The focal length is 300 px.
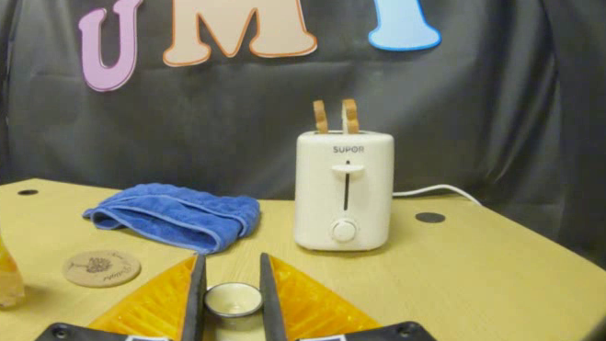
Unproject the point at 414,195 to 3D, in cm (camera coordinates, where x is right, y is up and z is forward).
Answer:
(27.9, -7.4, 70.4)

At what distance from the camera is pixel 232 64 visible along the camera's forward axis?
68.6cm

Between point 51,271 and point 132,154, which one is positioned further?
point 132,154

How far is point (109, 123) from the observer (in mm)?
713

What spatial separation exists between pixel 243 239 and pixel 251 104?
39.8 cm

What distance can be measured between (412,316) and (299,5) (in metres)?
0.75

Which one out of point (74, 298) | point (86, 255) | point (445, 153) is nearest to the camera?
point (74, 298)

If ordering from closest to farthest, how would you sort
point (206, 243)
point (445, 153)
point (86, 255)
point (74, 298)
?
point (74, 298) < point (86, 255) < point (206, 243) < point (445, 153)

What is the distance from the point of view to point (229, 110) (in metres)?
0.71

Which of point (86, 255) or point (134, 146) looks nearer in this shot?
point (86, 255)

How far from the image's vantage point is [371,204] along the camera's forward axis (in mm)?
387

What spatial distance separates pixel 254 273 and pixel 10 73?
1169mm

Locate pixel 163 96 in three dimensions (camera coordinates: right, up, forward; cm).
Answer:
(-36.7, 22.3, 70.0)

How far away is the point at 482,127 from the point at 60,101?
119.4 cm

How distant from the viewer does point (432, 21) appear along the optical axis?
0.60 meters

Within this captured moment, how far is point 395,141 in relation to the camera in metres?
0.67

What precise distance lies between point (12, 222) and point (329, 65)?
2.591ft

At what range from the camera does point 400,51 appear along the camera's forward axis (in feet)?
2.10

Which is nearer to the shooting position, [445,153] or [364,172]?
[364,172]

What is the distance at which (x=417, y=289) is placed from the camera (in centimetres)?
29.7

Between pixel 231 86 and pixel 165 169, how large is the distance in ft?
1.04

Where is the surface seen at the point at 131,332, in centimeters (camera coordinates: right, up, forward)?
(-5.0, -6.2, 7.1)

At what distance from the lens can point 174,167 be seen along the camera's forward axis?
2.471ft
